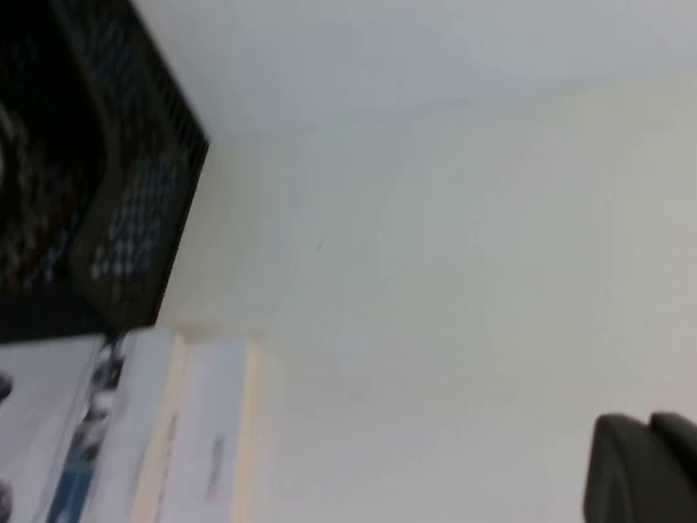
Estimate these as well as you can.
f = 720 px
Measured from the camera, the point at column 415, row 377 is 17.4 inches away.
The point at column 126, row 37 sits 22.4 inches from the camera.
From where the picture was taken, the point at column 147, row 55 is about 23.5 inches away.
Measured from the camera, the point at column 396, row 231 is 21.2 inches away.
Relative to the camera, the point at column 134, row 248 sits at a depth of 20.8 inches.
The depth of the point at column 260, row 281 is 20.9 inches.
The camera depth at the point at column 556, row 488 is 14.8 inches.
